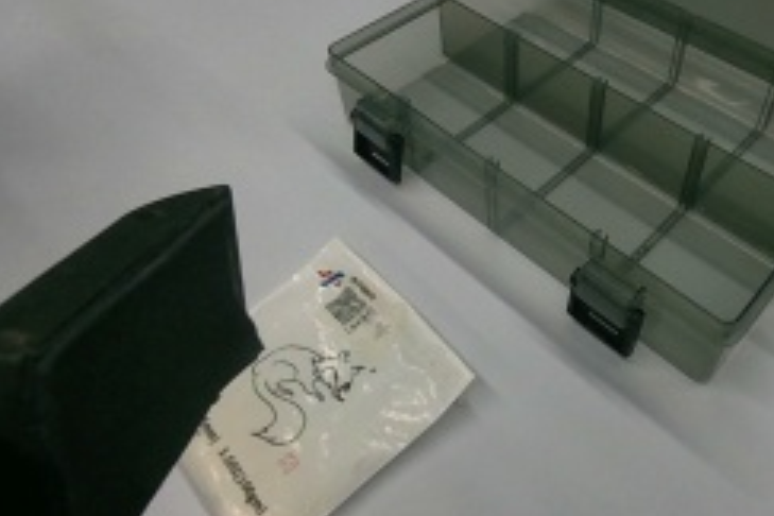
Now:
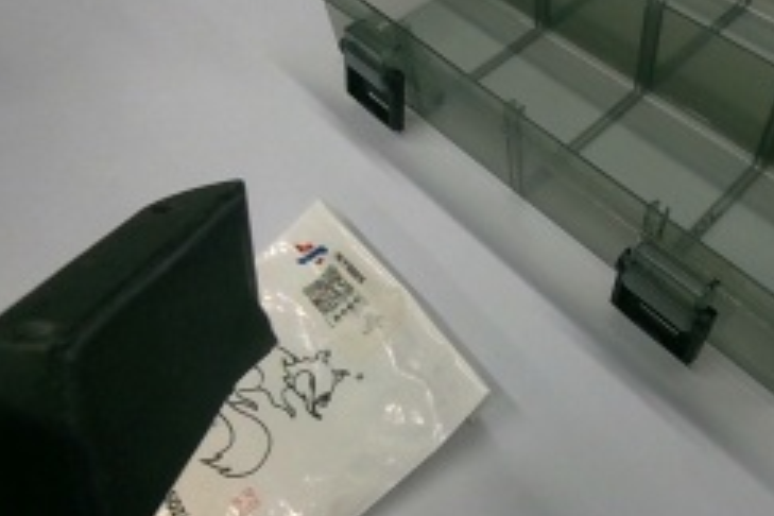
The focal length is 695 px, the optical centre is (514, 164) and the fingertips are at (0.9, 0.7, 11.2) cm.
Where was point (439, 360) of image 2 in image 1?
[435, 356]
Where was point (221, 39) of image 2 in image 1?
[246, 109]
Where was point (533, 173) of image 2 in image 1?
[506, 215]
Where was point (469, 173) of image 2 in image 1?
[454, 216]
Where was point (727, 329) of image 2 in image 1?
[657, 332]
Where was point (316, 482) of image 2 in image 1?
[342, 447]
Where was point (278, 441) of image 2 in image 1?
[311, 418]
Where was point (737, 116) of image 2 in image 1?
[664, 171]
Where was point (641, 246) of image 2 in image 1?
[588, 265]
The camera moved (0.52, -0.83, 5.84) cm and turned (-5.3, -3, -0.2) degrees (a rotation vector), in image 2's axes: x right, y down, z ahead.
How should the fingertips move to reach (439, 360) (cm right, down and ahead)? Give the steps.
In image 1: (435, 356)
Lens distortion: small
Corrected for the turn = (435, 356) rotated by (5.3, 3, 0.2) degrees = (472, 287)
Parallax in y = 287 - 360 = -73 px
Pixels from centre = 287 - 164 = 123 px
Depth = (focal length · move down - pixels from centre · move ahead) / parallax = (695 · (-0.83) - 123 · 5.84) / (-73) = (-576.85 - 718.32) / (-73) = -1295.17 / (-73) = 17.7 cm
Right of the camera = (x - centre x) · depth / focal length = (439 - 514) · 17.7 / 695 = -1.9 cm
Down from the camera = (y - centre y) · depth / focal length = (360 - 164) · 17.7 / 695 = 5.0 cm
Offset = (right, down, depth) - fingertips = (-1.9, 5.0, 17.7) - (0.9, 0.7, 11.2) = (-2.8, 4.3, 6.5) cm
Between the fingers? no
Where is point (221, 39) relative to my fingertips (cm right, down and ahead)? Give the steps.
In image 1: (246, 109)
Lens distortion: small
Corrected for the turn = (246, 109) rotated by (5.3, 3, 0.2) degrees = (284, 44)
Parallax in x = 284 - 221 = 63 px
Pixels from centre = 284 - 514 = -230 px
Depth = (focal length · move right - pixels from centre · move ahead) / parallax = (695 · 0.52 - (-230) · 5.84) / 63 = (361.4 - (-1343.2)) / 63 = 1704.6 / 63 = 27.1 cm
Right of the camera = (x - centre x) · depth / focal length = (221 - 514) · 27.1 / 695 = -11.4 cm
Down from the camera = (y - centre y) · depth / focal length = (39 - 164) · 27.1 / 695 = -4.9 cm
Offset = (right, down, depth) - fingertips = (-11.4, -4.9, 27.1) - (0.9, 0.7, 11.2) = (-12.3, -5.6, 15.9) cm
Between the fingers? no
